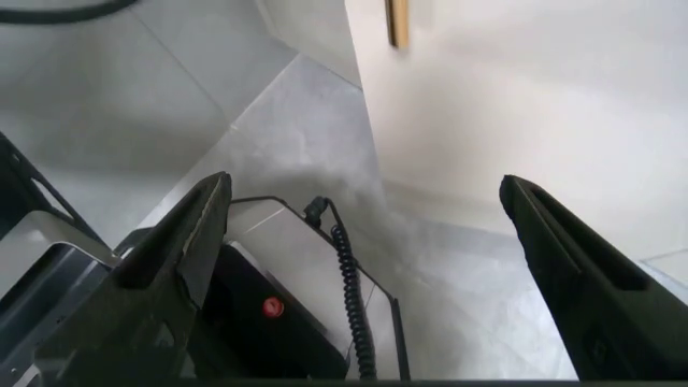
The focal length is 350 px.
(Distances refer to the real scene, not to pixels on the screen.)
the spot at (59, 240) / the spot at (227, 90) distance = 50 cm.
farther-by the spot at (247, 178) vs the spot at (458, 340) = 21 cm.
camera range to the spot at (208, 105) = 77 cm.
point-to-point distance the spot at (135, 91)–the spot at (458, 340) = 75 cm.
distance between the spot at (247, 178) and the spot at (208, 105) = 19 cm.
